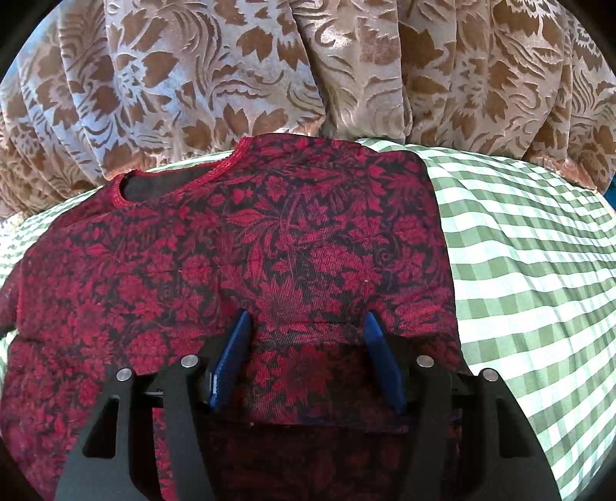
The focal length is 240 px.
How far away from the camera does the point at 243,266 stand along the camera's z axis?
0.113 m

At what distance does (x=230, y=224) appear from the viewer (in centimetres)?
12.2

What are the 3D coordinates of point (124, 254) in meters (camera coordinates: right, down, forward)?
(-0.106, -0.002, 0.108)

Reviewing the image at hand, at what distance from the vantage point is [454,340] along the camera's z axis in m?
0.091

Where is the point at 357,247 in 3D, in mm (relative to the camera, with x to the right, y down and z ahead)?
(24, -5, 117)

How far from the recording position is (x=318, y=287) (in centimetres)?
10.9

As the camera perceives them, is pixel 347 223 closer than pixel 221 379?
No

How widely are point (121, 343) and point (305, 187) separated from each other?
0.433 feet

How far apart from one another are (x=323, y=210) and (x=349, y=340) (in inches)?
2.64

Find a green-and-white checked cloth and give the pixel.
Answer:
(539, 270)

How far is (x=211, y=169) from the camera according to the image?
194mm

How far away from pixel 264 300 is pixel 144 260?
0.072 metres

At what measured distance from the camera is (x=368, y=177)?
0.439 feet

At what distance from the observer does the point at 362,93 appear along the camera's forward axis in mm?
197

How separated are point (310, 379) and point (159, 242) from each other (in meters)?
0.104

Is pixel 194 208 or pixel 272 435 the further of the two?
pixel 194 208

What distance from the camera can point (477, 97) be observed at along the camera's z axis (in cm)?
20.3

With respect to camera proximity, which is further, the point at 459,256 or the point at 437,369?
the point at 459,256
